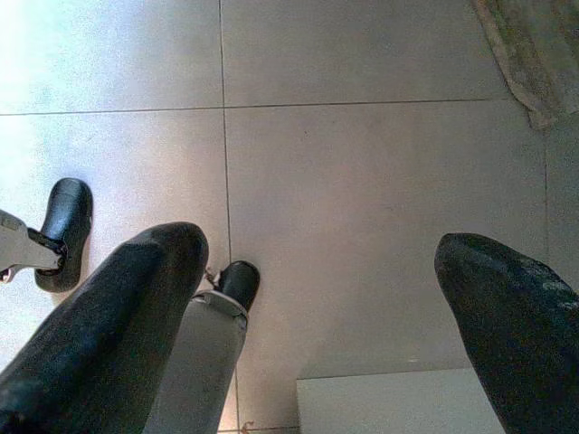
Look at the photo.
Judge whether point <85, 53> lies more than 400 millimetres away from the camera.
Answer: yes
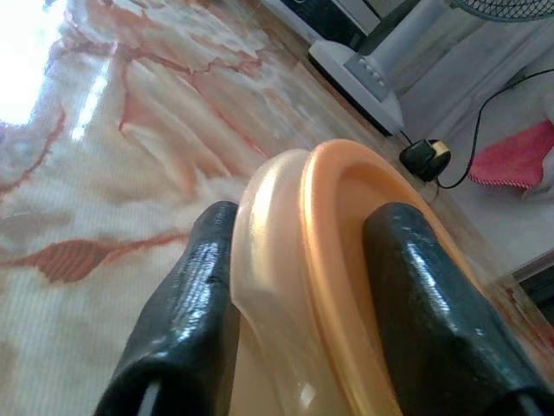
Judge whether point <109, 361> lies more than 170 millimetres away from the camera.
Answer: no
